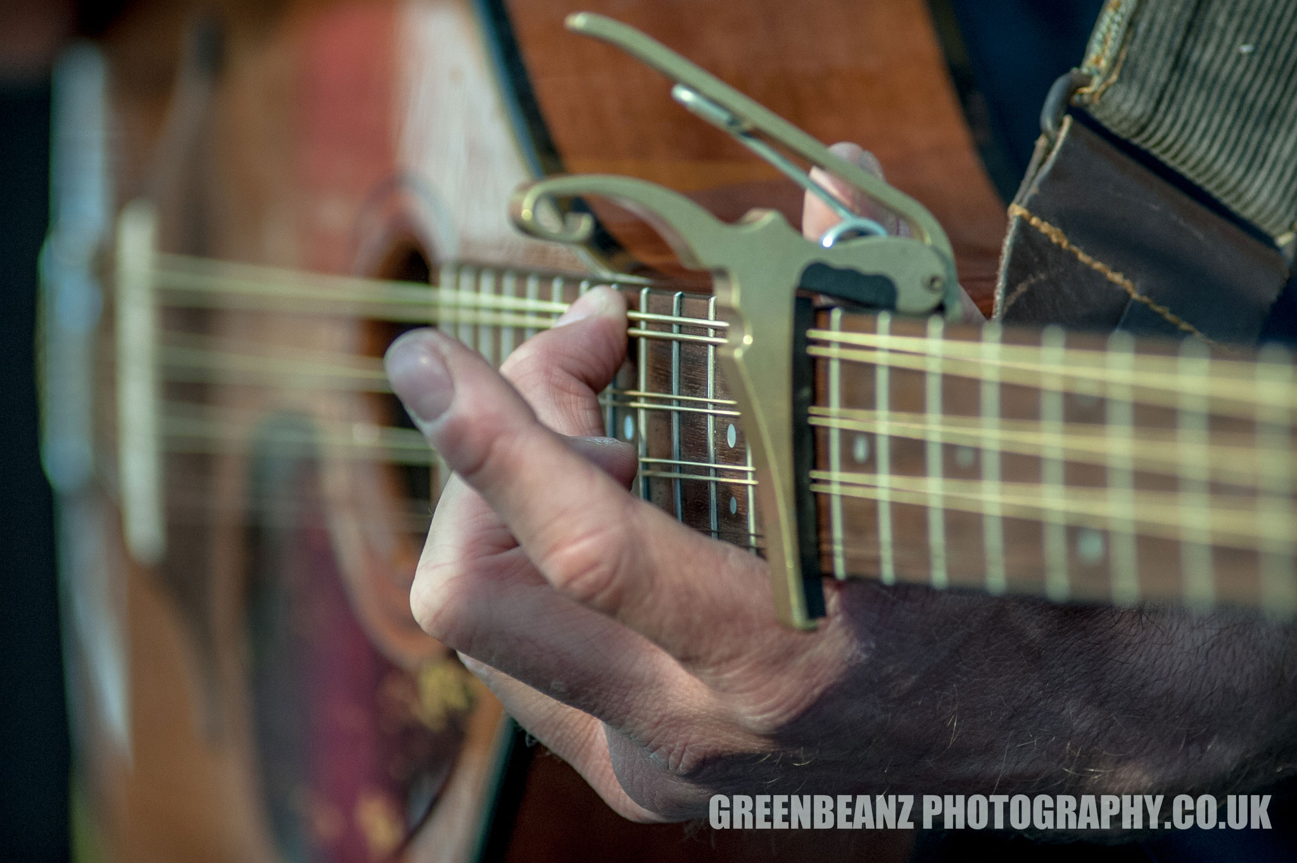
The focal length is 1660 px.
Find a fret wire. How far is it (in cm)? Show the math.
Position in the image: (934, 455)
Opposite edges: (934, 315), (936, 587)
Size in pixels = √((936 - 934)² + (587 - 315)²) = 272 px
Physical size ≈ 4.8 cm
Depth = focal length · physical size / size in pixels = 1660 · 4.8 / 272 = 29.3 cm
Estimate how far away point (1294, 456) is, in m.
0.258
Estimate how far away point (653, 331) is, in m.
0.367
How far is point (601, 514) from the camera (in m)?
0.301
